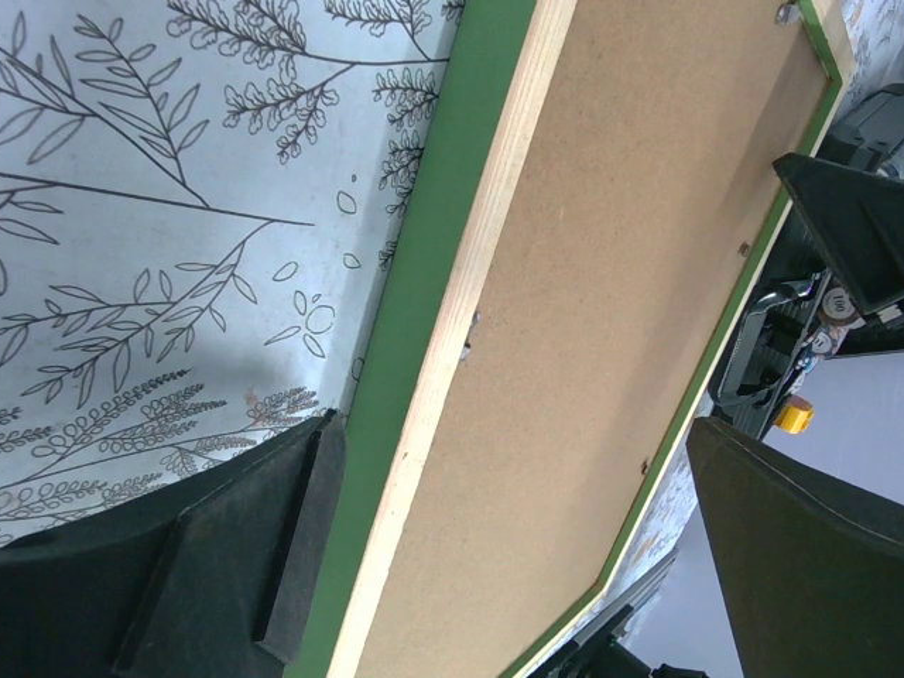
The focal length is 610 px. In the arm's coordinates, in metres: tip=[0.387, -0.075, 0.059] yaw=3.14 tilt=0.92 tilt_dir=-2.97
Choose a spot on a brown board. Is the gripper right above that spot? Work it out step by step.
Brown board: pixel (690, 84)
Where the gripper would land: (433, 372)
Error right in the picture: about 0.145 m
Error up in the picture: about 0.035 m
Picture right, in the arm's axes = (cos(yaw), sin(yaw)) = (cos(3.14), sin(3.14)) = (-1.000, 0.002)
Picture up, in the arm's axes = (-sin(yaw), cos(yaw)) = (-0.002, -1.000)
Move = error right * picture right + error up * picture up = 0.145 * (-1.000, 0.002) + 0.035 * (-0.002, -1.000) = (-0.145, -0.035) m
New position = tip + move = (0.387, -0.075) + (-0.145, -0.035) = (0.242, -0.110) m
Length of the move = sqrt((-0.145)^2 + (-0.035)^2) = 0.149 m
Lined up (within 0.02 m)? 0.149 >= 0.02, so no
